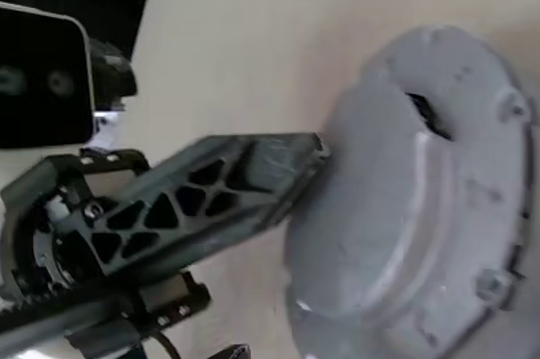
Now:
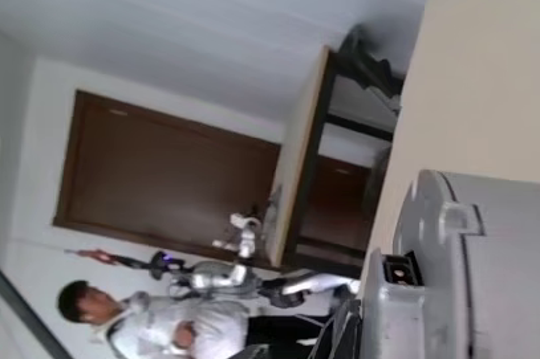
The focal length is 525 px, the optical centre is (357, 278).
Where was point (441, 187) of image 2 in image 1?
on the gripper
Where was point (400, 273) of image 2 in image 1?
on the gripper
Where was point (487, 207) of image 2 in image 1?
moved
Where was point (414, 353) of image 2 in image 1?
moved
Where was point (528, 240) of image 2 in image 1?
moved
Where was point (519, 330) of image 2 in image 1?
moved
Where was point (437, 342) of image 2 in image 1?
on the gripper
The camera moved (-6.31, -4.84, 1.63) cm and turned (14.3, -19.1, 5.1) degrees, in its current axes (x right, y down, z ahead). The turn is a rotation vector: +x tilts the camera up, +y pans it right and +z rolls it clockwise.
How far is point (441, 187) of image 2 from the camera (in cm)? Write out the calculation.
Same point in image 1: it moves with the camera, so can't triangulate
Depth by eye: about 8.3 cm
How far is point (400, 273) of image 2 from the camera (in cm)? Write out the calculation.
Same point in image 1: it moves with the camera, so can't triangulate
Depth by eye: about 8.6 cm
